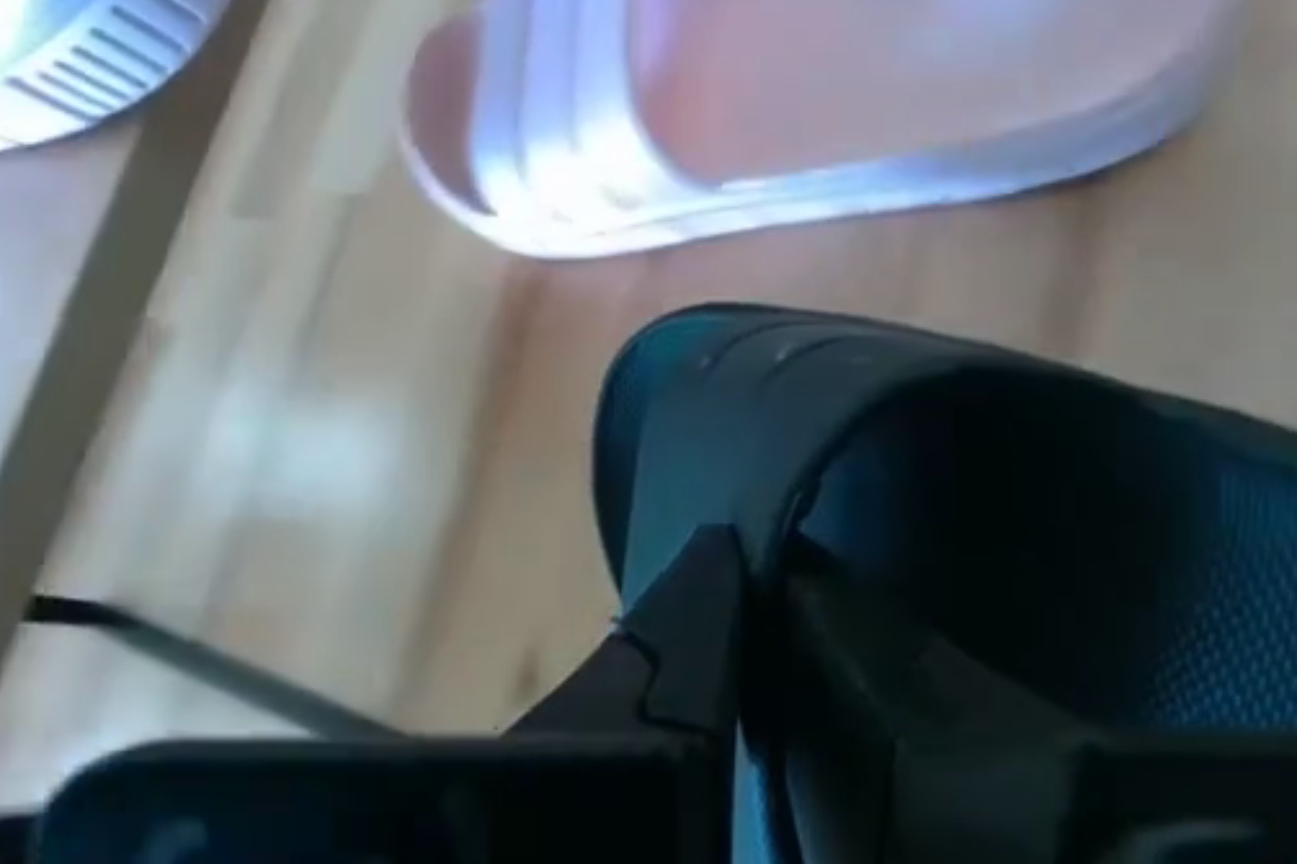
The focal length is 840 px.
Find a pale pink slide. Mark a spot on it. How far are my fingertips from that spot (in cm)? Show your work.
Where the fingertips would meet: at (747, 563), depth ~ 11.0 cm
Pale pink slide: at (676, 91), depth ~ 23.6 cm
Forward = object depth - fingertip depth = 23.6 - 11.0 = 12.6 cm
Right of the fingertips ~ -0.8 cm
Down from the fingertips ~ -11.1 cm
Total distance = sqrt(forward**2 + right**2 + down**2) = sqrt(12.6**2 + (-0.8)**2 + (-11.1)**2) = 16.8 cm
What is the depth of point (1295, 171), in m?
0.202
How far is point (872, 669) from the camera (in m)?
0.067
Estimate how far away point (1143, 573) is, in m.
0.122
